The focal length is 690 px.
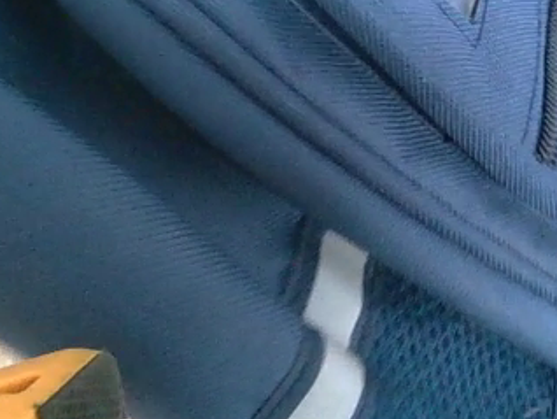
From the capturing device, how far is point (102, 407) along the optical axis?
9.6 centimetres

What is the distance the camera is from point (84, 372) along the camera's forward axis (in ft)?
0.30

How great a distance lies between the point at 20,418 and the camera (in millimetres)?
77

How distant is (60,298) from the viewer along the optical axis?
10.8 centimetres

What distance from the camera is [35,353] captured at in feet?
0.37
